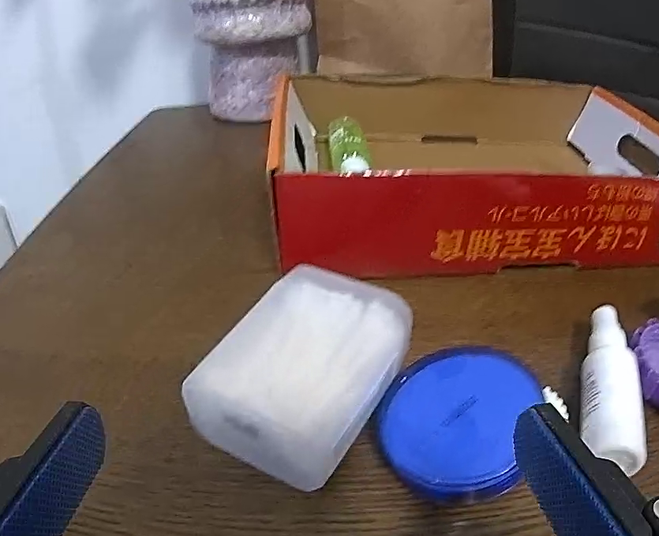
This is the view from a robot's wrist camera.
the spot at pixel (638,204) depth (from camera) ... 25.7cm
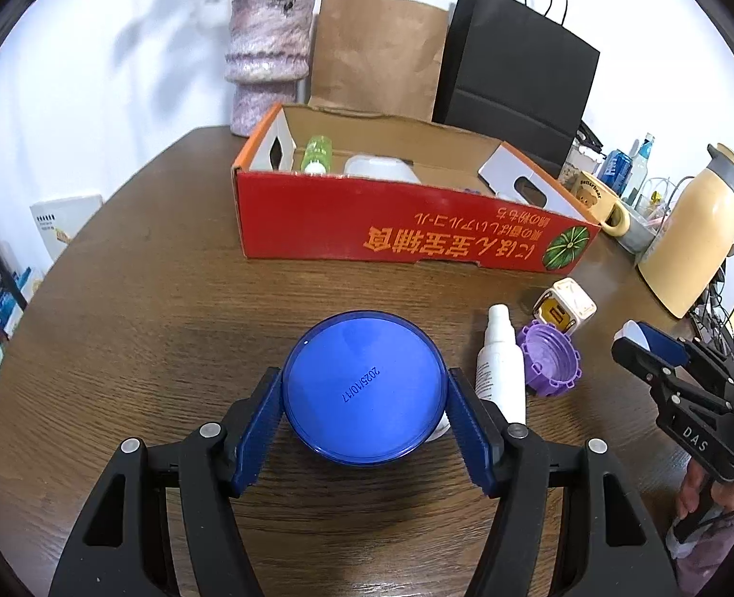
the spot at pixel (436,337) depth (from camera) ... 18.2cm
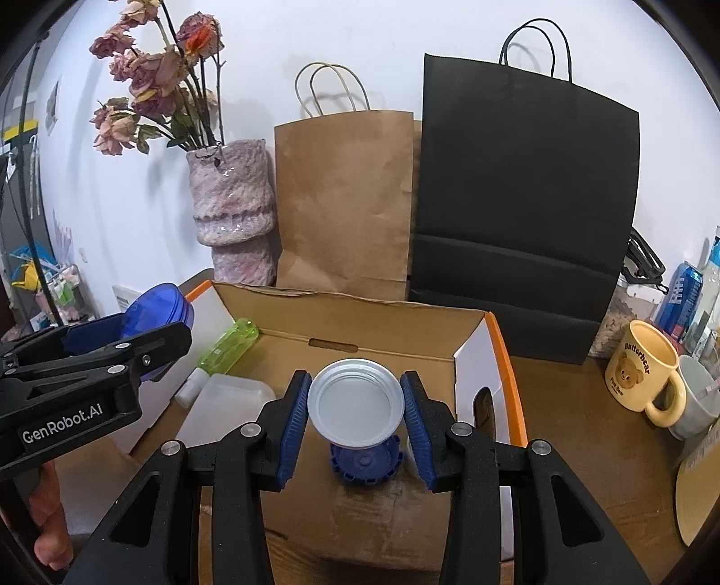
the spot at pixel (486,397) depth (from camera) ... 19.1cm
